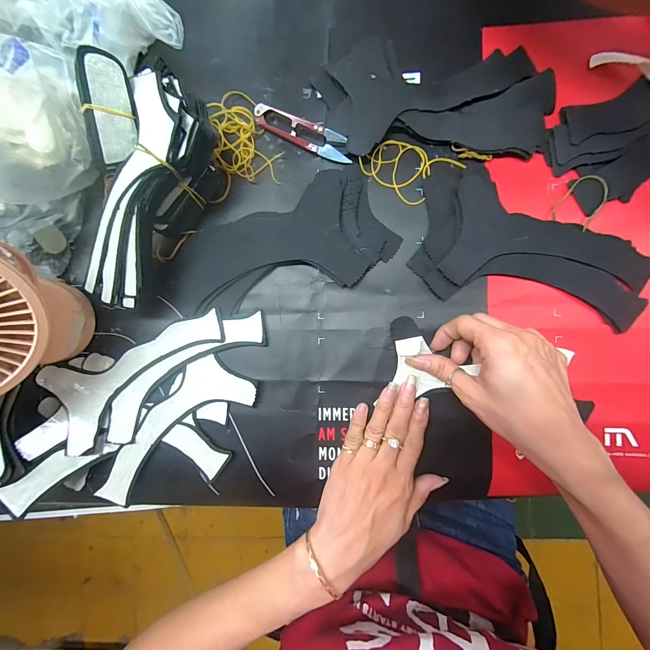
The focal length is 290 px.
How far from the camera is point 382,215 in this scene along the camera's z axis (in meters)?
0.281

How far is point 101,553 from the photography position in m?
1.015

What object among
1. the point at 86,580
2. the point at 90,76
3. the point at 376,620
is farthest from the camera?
the point at 86,580

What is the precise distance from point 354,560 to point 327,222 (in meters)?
0.287

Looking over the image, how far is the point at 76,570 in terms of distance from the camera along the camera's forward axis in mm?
1010

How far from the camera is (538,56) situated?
0.275 meters

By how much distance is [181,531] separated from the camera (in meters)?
0.995

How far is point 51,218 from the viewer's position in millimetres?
276

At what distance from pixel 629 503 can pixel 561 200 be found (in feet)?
0.799

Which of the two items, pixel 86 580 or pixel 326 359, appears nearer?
pixel 326 359

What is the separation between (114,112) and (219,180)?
0.089 meters

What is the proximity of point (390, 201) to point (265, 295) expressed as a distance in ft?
0.498

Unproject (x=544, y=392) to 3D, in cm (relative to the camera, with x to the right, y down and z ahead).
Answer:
(14.9, 4.6, 19.8)

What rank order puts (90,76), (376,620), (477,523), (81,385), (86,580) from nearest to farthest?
(90,76)
(376,620)
(81,385)
(477,523)
(86,580)

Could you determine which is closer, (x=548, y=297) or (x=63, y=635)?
(x=548, y=297)

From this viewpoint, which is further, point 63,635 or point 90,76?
point 63,635

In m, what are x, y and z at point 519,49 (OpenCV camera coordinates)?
(0.183, -0.259, 0.274)

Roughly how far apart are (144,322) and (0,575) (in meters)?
1.527

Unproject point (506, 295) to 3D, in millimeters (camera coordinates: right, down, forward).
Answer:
(169, -28, 272)

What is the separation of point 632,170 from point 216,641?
53.6 centimetres

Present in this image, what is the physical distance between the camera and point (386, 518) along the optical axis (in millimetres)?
242

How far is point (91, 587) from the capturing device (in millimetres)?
1023

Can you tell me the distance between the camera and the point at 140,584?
106.3 centimetres
